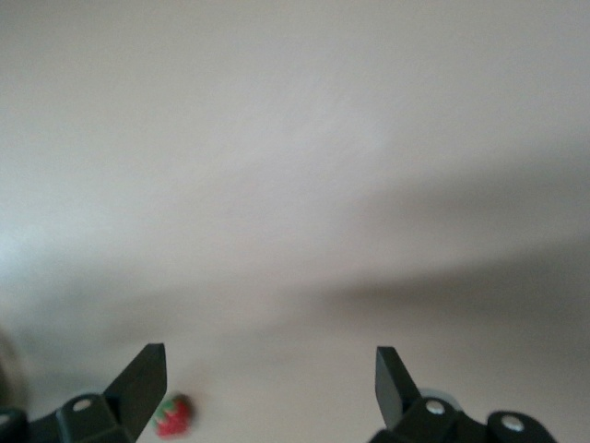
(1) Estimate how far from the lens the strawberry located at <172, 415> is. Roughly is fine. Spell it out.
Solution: thirty-three centimetres
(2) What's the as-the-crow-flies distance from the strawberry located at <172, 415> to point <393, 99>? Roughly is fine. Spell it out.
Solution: thirty-three centimetres
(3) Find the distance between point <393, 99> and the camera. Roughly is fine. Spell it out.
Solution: twenty-four centimetres
